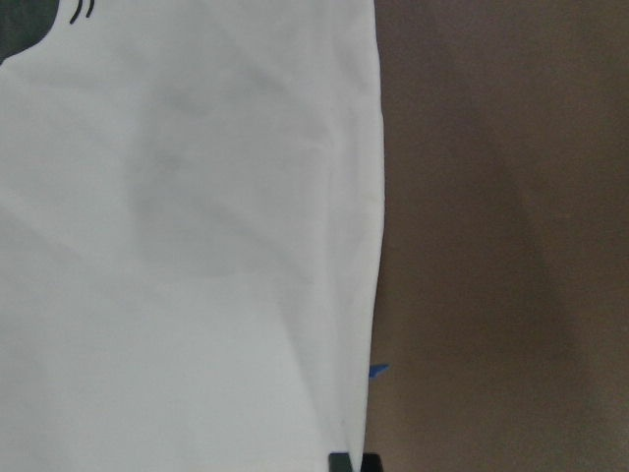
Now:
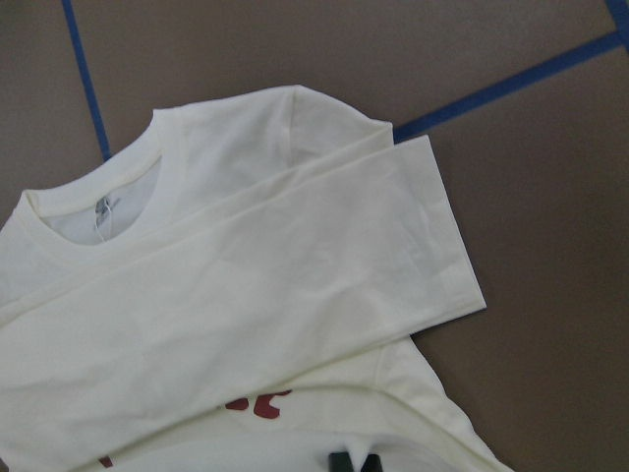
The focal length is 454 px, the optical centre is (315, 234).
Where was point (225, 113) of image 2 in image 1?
out of view
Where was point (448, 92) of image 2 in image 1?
out of view
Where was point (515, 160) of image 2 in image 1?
out of view
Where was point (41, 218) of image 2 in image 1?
out of view
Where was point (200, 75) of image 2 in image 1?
out of view
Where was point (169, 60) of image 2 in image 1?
out of view
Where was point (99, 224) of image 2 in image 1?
out of view
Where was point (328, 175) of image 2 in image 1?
out of view
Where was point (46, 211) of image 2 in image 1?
out of view
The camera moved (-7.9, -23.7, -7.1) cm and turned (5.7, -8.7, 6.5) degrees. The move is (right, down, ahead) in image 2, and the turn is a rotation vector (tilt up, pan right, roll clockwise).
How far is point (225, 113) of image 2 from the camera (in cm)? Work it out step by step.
Same point in image 1: out of view, so can't triangulate
Depth by eye ≈ 36.3 cm
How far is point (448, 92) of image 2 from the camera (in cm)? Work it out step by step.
Same point in image 1: out of view, so can't triangulate
Depth by eye ≈ 30.6 cm
